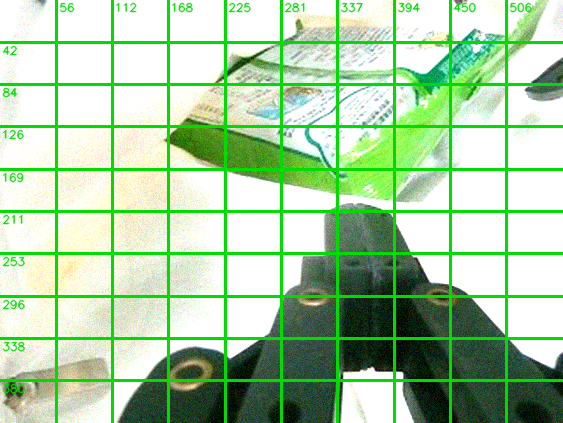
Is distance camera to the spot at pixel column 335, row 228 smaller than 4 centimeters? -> no
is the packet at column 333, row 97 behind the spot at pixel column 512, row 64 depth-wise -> no
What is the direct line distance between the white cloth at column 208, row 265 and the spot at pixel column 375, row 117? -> 7.5 centimeters
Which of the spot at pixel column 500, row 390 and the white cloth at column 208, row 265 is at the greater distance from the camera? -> the white cloth at column 208, row 265
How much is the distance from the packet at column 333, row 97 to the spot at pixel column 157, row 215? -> 7.7 centimeters
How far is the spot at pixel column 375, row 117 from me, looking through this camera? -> 12.8 centimeters
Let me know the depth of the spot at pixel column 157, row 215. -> 13.2 centimeters
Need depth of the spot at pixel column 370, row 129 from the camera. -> 12.4 centimeters
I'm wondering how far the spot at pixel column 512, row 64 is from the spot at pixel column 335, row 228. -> 21.2 centimeters
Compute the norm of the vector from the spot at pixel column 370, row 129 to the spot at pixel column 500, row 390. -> 9.2 centimeters
